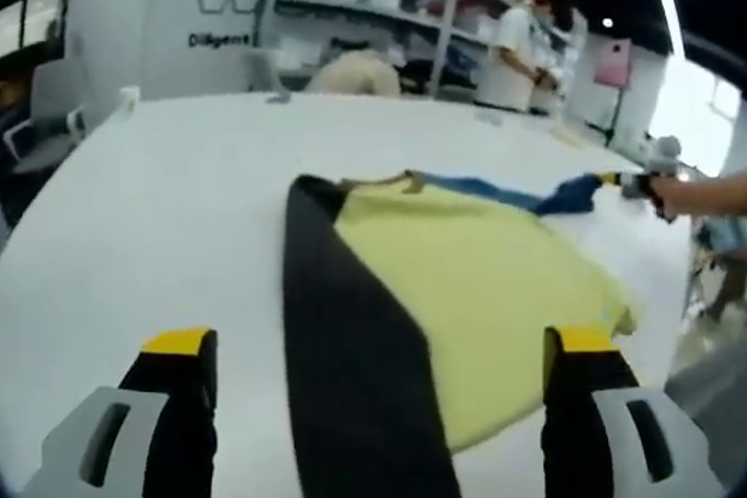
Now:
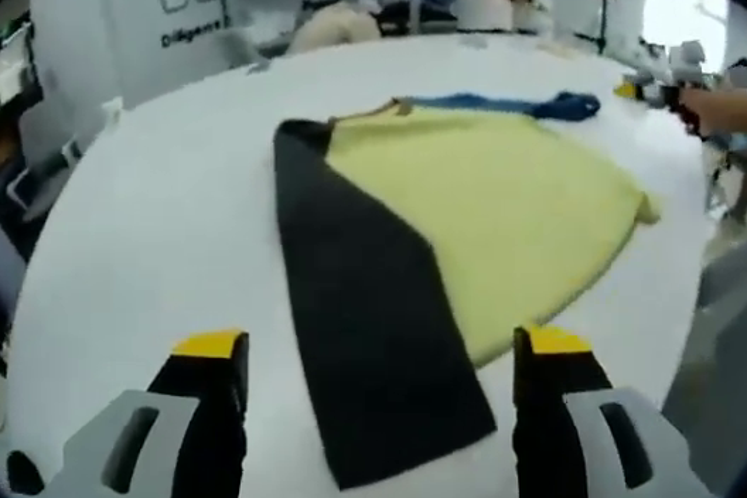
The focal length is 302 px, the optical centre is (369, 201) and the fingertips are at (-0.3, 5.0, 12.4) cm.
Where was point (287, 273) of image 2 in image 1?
[285, 333]
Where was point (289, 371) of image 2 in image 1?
[278, 422]
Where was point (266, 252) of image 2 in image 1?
[264, 303]
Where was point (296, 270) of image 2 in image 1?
[294, 335]
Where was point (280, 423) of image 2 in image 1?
[266, 469]
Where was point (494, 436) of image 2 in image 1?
out of view
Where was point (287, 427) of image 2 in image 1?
[272, 474]
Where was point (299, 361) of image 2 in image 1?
[288, 418]
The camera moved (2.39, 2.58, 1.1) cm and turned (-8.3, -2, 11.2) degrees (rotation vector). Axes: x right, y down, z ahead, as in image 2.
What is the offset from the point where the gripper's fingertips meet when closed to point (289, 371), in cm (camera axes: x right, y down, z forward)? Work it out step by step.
Same point in image 1: (278, 422)
Lens distortion: large, but it has little effect on this depth
Without the rotation = (278, 422) rotated by (8.3, 2, -11.2) degrees = (333, 371)
Parallax in x = 333 - 289 = 44 px
Pixels from centre = 333 - 369 = -36 px
Depth = (focal length × move right - pixels from centre × move ahead) / parallax = (302 × 2.39 - (-36) × 1.1) / 44 = (721.78 - (-39.6)) / 44 = 761.38 / 44 = 17.3 cm
Right of the camera ≈ -5.4 cm
Down from the camera ≈ 11.3 cm
From the fingertips = (right, down, depth) - fingertips = (-5.4, 11.3, 17.3) - (-0.3, 5.0, 12.4) = (-5.1, 6.3, 4.9) cm
Between the fingers? no
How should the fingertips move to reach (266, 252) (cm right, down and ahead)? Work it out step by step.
Same point in image 1: (264, 303)
Lens distortion: small
Without the rotation = (264, 303) rotated by (8.3, 2, -11.2) degrees = (296, 272)
Parallax in x = 296 - 266 = 30 px
Pixels from centre = 296 - 369 = -73 px
Depth = (focal length × move right - pixels from centre × move ahead) / parallax = (302 × 2.39 - (-73) × 1.1) / 30 = (721.78 - (-80.3)) / 30 = 802.08 / 30 = 26.7 cm
Right of the camera ≈ -9.6 cm
Down from the camera ≈ 4.8 cm
From the fingertips = (right, down, depth) - fingertips = (-9.6, 4.8, 26.7) - (-0.3, 5.0, 12.4) = (-9.3, -0.2, 14.3) cm
Between the fingers? no
